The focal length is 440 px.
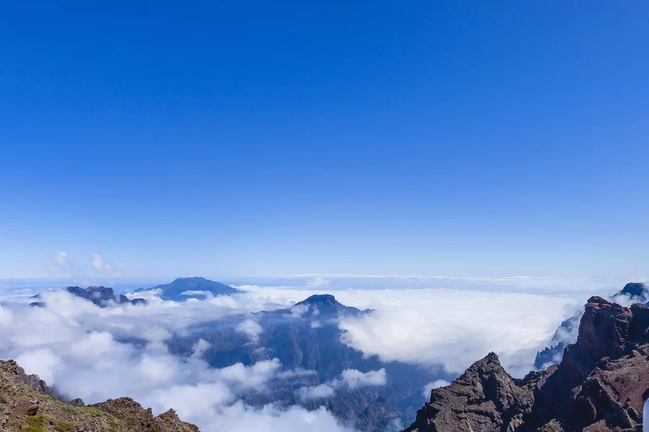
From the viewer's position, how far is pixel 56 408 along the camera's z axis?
95.9 ft

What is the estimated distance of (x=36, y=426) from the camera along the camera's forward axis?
25.2 meters

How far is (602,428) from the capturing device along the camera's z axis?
179 ft

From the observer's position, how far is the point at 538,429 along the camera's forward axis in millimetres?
70912

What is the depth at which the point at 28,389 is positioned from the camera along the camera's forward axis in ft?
101

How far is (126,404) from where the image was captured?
36.8 metres

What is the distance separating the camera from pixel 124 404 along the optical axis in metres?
36.7

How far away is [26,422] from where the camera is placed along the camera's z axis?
1002 inches

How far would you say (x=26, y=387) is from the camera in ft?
101
